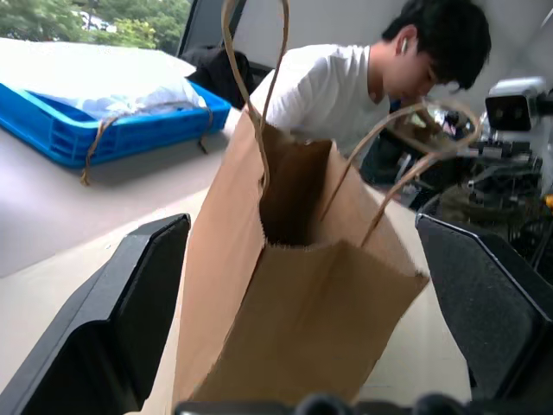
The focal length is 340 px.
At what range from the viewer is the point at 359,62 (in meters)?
0.874

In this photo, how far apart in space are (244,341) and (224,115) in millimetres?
553

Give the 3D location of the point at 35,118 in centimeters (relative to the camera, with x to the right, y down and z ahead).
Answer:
(-25.1, -9.3, 34.9)

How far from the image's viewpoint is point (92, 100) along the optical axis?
39.5cm

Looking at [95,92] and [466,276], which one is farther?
[95,92]

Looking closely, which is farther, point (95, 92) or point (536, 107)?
point (95, 92)

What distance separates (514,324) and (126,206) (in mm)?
370

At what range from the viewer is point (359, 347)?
0.173m

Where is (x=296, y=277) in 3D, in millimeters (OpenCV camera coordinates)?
(8, 30, 146)

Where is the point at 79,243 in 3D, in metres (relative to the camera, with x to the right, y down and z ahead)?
(-0.173, 0.031, 0.296)

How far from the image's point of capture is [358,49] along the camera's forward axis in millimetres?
885

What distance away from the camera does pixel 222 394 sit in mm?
156

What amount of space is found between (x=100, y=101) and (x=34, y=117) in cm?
7.6

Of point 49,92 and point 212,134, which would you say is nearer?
point 49,92

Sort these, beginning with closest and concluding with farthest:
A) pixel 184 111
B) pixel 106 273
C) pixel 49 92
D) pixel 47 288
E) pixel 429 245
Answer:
pixel 106 273 → pixel 429 245 → pixel 47 288 → pixel 49 92 → pixel 184 111

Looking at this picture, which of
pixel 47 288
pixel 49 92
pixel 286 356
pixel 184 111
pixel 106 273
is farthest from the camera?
pixel 184 111

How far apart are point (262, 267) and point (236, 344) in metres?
0.040

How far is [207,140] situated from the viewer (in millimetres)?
610

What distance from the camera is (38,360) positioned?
0.054 metres

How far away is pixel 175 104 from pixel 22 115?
8.76 inches

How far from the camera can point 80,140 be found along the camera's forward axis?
1.156 feet

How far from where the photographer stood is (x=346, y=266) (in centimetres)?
15.5
